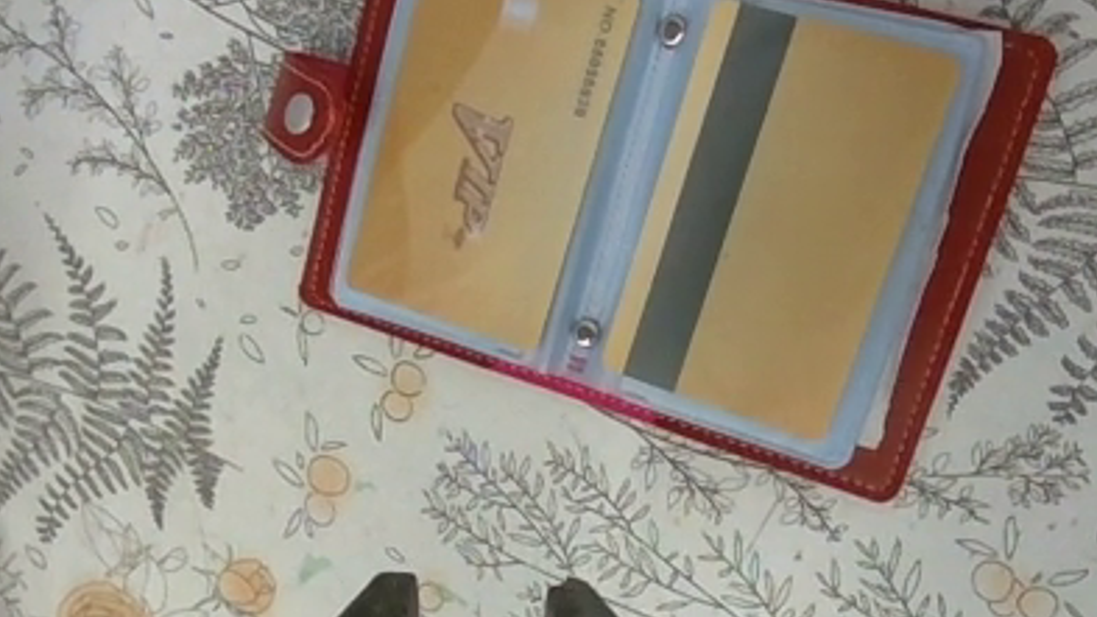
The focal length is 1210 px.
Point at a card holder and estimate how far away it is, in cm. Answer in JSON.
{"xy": [668, 152], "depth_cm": 27.0}
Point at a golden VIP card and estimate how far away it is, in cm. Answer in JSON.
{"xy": [487, 135], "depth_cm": 28.7}
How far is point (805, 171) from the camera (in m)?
0.26
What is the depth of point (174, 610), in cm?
35.8
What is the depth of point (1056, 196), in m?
0.25
